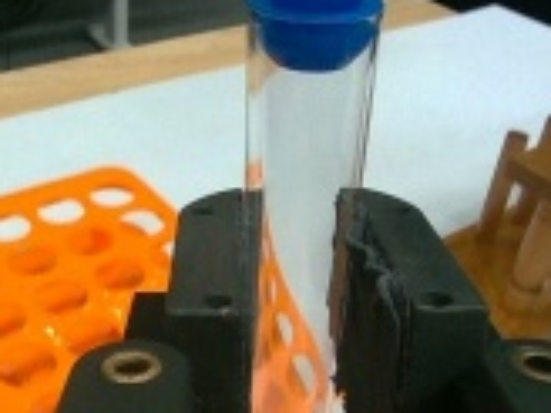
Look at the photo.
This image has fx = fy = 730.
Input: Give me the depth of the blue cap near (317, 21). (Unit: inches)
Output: 2.4
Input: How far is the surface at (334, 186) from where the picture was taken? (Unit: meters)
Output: 0.073
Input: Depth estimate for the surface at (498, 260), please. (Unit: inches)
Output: 13.5
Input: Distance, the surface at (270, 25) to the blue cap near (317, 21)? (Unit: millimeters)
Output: 4
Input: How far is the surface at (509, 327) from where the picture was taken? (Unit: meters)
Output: 0.307
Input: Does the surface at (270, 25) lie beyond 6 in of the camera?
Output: Nope
